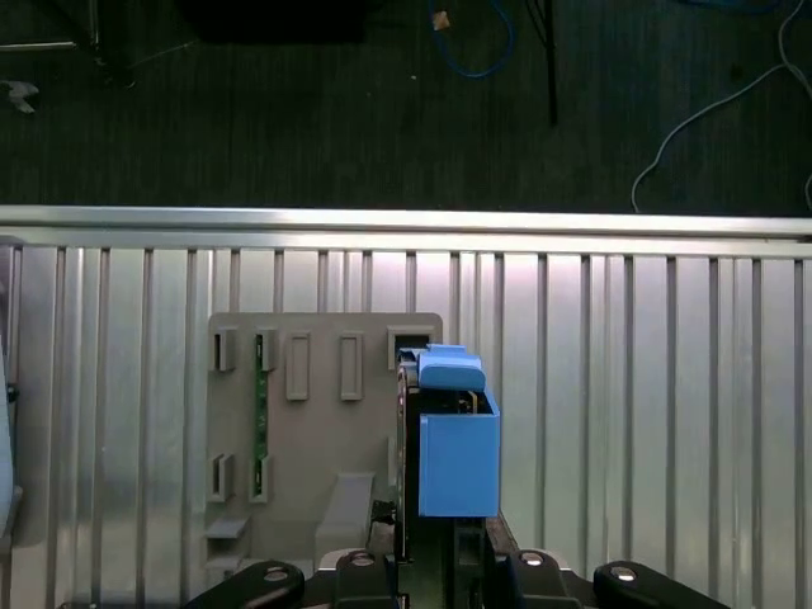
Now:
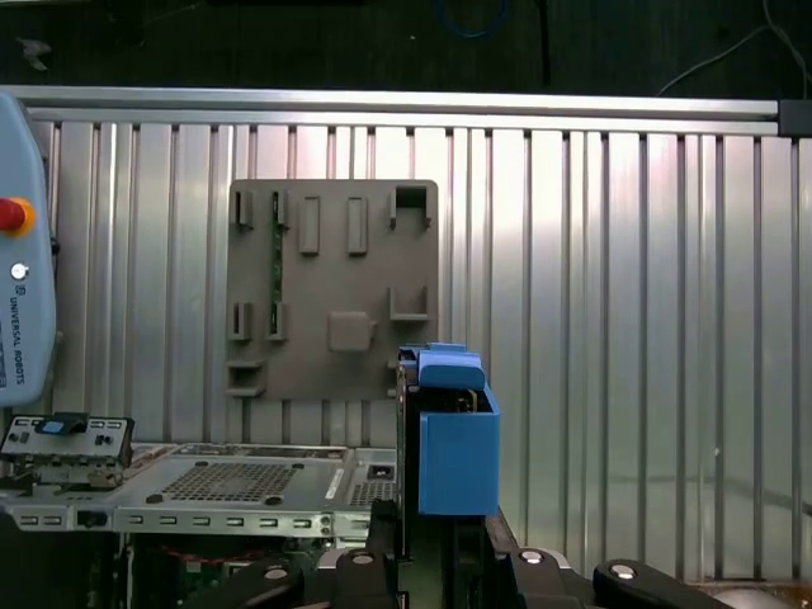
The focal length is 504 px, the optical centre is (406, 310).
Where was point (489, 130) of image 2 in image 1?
[499, 253]
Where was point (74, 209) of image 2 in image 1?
[36, 345]
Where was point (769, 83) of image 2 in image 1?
[785, 124]
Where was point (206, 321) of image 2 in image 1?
[184, 470]
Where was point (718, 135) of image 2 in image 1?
[755, 258]
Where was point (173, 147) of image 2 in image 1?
[146, 275]
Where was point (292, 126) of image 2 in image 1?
[279, 250]
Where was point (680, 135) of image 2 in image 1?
[713, 257]
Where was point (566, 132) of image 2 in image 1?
[585, 256]
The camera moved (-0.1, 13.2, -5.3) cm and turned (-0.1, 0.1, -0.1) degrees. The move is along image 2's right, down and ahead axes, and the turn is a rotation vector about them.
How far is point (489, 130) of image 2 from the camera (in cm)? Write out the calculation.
Match in image 1: (499, 253)
Lens distortion: small
Without the rotation = (499, 253) rotated by (0.1, -0.1, 0.1) degrees = (498, 252)
Parallax in y = 252 - 130 = 122 px
Pixels from centre = 252 - 310 = -58 px
Depth = (focal length · move down - pixels from centre · move ahead) / parallax = (504 · 13.2 - (-58) · (-5.3)) / 122 = (6652.8 - 307.4) / 122 = 6345.4 / 122 = 52.0 cm
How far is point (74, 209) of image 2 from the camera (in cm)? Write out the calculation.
Match in image 1: (36, 345)
Lens distortion: small
Without the rotation = (36, 345) rotated by (0.1, -0.1, 0.1) degrees = (35, 344)
Parallax in y = 344 - 209 = 135 px
Pixels from centre = 344 - 310 = 34 px
Depth = (focal length · move down - pixels from centre · move ahead) / parallax = (504 · 13.2 - 34 · (-5.3)) / 135 = (6652.8 - (-180.2)) / 135 = 6833 / 135 = 50.6 cm
